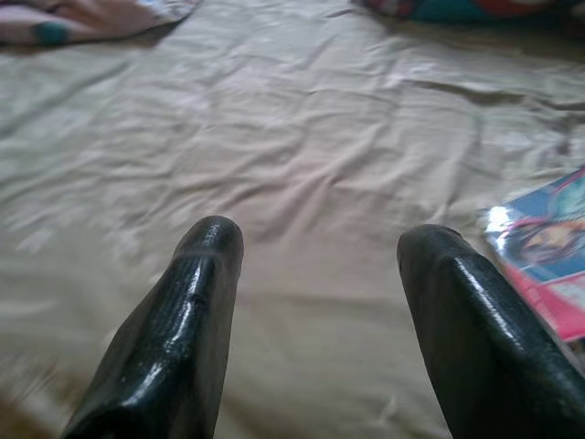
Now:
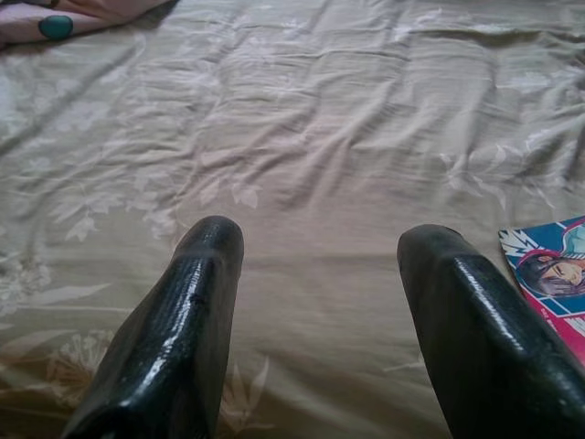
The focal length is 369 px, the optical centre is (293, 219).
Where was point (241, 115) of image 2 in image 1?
[226, 141]
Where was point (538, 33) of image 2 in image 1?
[523, 96]
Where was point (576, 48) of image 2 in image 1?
[557, 114]
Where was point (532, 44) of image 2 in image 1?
[517, 106]
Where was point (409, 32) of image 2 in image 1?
[402, 80]
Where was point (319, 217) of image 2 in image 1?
[292, 253]
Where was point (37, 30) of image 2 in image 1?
[31, 33]
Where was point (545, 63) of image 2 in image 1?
[528, 125]
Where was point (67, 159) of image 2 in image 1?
[35, 165]
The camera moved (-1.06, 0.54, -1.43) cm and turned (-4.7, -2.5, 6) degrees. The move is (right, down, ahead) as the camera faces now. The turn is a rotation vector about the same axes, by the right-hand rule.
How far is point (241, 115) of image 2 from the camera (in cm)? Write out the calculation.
Match in image 1: (226, 141)
Lens distortion: small
Without the rotation = (226, 141) rotated by (4.7, 2.5, -6) degrees = (232, 116)
Parallax in x = 232 - 241 = -9 px, too small to triangulate
Depth by eye ≈ 49.3 cm
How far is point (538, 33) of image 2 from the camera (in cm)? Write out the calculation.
Match in image 1: (523, 96)
Lens distortion: small
Without the rotation = (523, 96) rotated by (4.7, 2.5, -6) degrees = (538, 31)
Parallax in y = 31 - 33 = -2 px, too small to triangulate
Depth by eye ≈ 62.3 cm
